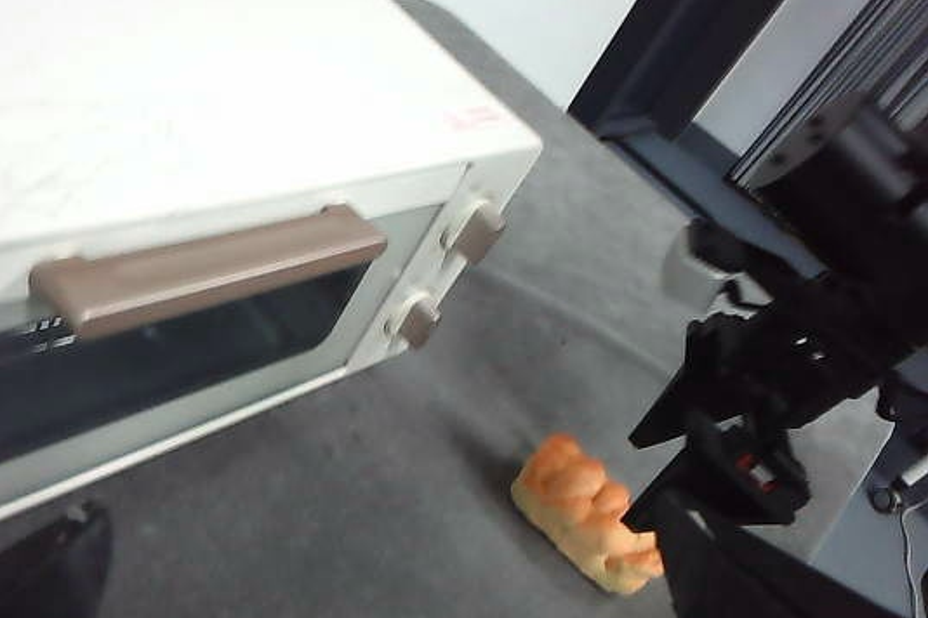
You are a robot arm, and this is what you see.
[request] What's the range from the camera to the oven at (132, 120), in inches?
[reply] 11.1 in
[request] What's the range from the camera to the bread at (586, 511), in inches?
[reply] 19.0 in
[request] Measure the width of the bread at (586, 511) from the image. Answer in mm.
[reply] 57 mm
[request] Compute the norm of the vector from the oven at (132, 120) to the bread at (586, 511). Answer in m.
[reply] 0.347 m
